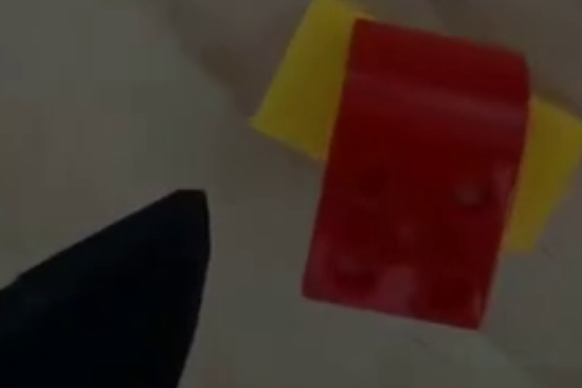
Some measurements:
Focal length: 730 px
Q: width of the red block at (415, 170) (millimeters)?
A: It's about 30 mm across.
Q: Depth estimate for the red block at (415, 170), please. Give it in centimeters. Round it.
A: 12 cm or so.
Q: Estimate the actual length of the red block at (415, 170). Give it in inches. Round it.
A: I'd say 2 in.
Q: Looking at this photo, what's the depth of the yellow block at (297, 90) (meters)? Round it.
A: The yellow block at (297, 90) sits about 0.14 m away.
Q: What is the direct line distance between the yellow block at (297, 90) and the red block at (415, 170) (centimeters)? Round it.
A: 3 cm or so.
